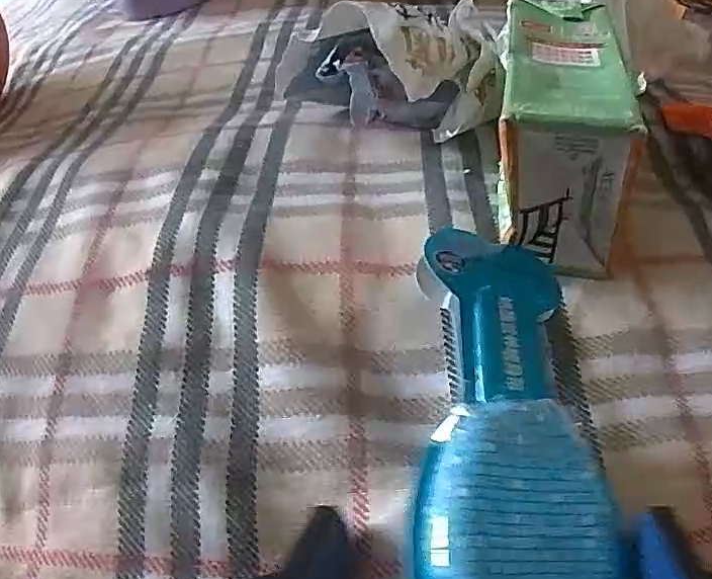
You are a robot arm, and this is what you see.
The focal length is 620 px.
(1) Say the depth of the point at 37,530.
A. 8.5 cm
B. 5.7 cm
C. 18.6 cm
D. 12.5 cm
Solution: D
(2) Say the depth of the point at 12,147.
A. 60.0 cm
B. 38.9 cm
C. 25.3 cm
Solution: C
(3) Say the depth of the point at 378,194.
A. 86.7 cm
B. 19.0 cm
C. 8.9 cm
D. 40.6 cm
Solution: B
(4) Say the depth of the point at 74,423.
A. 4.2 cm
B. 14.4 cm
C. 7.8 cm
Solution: B
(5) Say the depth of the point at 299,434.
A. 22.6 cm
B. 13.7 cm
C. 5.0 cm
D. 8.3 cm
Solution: B
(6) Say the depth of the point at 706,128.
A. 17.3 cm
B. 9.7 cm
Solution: A
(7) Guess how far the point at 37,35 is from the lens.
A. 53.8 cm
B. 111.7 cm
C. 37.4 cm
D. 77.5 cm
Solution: C
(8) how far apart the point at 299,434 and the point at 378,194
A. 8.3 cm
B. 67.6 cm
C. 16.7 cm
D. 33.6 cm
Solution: A
